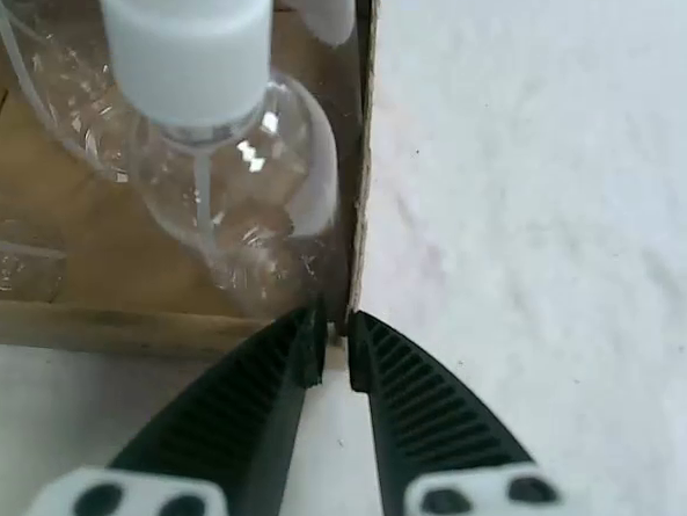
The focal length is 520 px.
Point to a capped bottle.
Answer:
(235, 166)

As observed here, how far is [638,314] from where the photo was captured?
16.6 centimetres

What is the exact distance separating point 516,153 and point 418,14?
0.071 m

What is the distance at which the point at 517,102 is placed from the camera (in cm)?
19.3

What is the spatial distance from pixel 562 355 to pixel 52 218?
0.601ft

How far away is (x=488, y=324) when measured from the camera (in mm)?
166

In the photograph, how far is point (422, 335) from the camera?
6.59 inches

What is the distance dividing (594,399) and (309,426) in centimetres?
8.7

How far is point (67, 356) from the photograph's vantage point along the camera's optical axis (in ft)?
0.568

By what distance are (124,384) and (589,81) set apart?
19.5cm

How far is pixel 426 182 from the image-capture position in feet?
0.606

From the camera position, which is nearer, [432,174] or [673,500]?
[673,500]

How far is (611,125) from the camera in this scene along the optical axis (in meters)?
0.188

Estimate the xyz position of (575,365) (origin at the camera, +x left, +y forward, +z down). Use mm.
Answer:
(-72, 161, 33)

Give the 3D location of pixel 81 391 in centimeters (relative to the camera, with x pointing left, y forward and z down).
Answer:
(8.3, 16.9, 4.2)

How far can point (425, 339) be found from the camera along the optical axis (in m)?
0.167

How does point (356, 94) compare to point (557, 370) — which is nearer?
point (557, 370)

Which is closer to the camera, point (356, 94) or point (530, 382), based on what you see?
point (530, 382)
